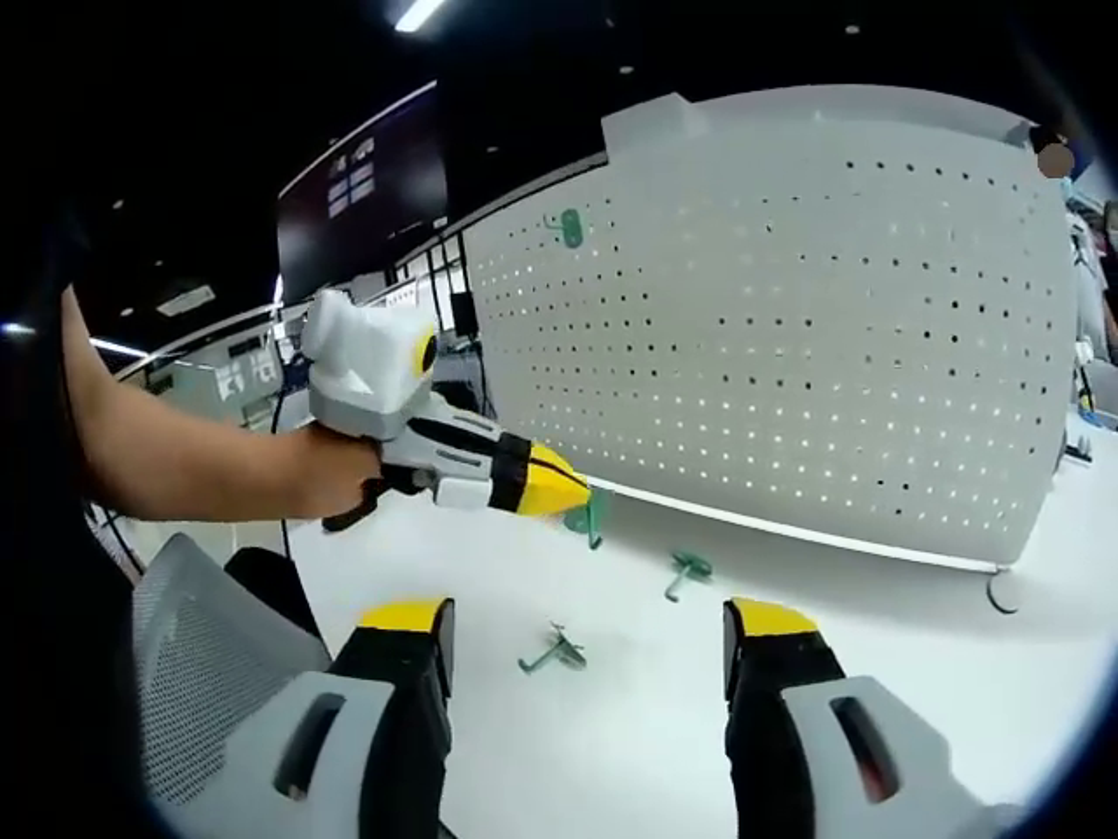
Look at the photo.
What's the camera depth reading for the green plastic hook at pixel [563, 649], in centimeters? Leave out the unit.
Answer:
24.5
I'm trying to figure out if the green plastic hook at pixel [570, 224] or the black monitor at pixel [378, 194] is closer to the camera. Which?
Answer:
green plastic hook
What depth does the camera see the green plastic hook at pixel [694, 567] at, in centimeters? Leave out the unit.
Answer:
29.9
